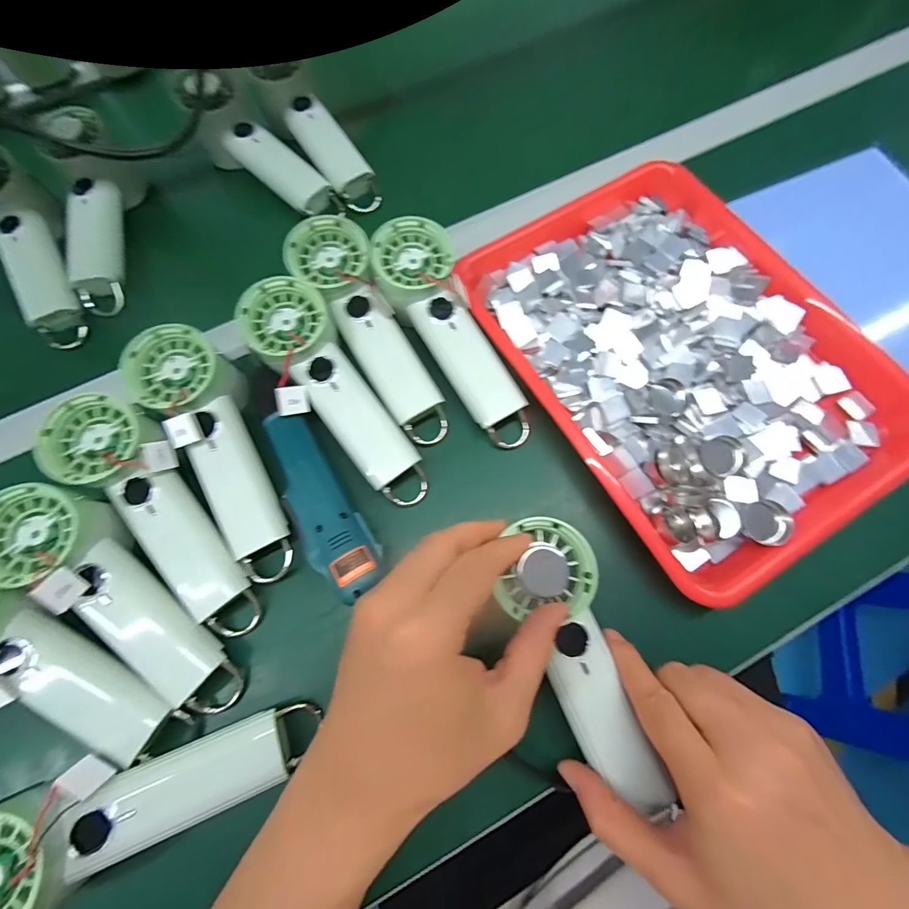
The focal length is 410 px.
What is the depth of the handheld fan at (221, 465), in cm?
29.5
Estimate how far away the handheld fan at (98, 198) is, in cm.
37.8
